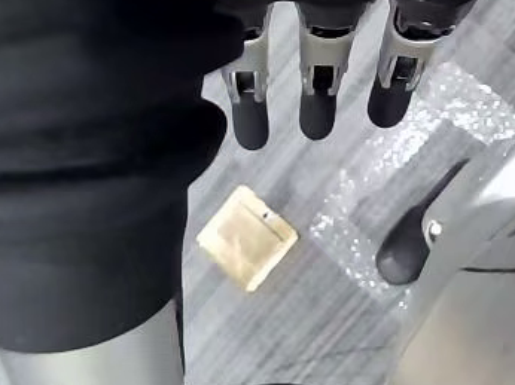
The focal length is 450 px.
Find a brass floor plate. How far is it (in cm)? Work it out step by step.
Pixel: (247, 237)
Edge pixels: (216, 213), (276, 266)
Apparent size = √((276 - 216)² + (266 - 213)²) = 80 px
Actual size ≈ 11.8 cm
Depth = focal length · actual size / apparent size = 450 · 11.8 / 80 = 66.4 cm
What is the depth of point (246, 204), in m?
0.653
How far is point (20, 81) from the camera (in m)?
0.042
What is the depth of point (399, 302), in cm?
59.9
